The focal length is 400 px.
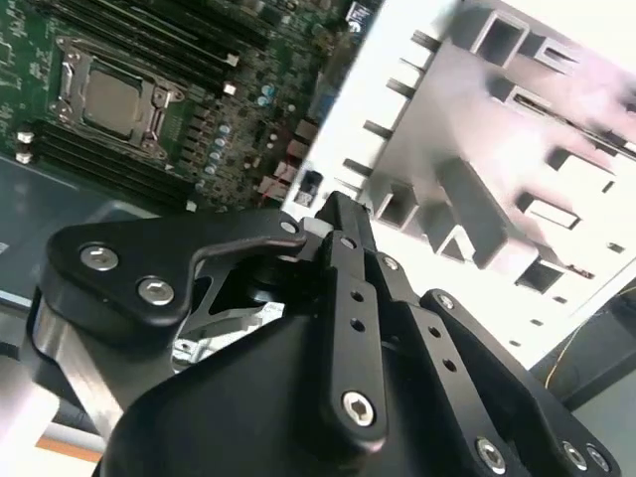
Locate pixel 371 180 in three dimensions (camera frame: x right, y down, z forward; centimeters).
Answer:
(5.1, -5.2, 37.2)

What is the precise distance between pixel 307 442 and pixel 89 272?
48mm

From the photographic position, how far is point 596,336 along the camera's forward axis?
1559mm

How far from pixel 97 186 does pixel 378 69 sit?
12.14 inches

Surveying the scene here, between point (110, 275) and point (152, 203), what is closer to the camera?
point (110, 275)

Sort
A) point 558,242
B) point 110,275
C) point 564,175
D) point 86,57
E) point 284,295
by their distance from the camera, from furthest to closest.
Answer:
point 558,242 → point 564,175 → point 86,57 → point 284,295 → point 110,275

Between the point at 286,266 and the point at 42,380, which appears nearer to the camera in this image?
the point at 42,380

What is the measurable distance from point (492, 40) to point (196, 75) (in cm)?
23.1

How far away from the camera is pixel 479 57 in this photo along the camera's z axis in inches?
12.23

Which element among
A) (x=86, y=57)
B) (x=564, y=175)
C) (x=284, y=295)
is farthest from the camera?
(x=564, y=175)

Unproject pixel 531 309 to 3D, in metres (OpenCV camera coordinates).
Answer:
(0.250, 0.086, 0.455)

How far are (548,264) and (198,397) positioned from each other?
15.13 inches

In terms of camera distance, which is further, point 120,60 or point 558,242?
point 558,242

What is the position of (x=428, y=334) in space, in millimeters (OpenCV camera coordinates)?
(27, 24, 94)

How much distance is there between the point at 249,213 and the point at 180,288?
0.135 feet

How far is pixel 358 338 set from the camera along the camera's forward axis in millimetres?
82

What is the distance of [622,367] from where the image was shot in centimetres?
163.2

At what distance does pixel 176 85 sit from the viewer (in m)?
0.315

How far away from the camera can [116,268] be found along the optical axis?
75 mm

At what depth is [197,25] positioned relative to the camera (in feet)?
0.965

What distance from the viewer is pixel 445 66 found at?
1.037 feet

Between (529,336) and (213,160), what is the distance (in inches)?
16.55

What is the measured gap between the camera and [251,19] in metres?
0.291
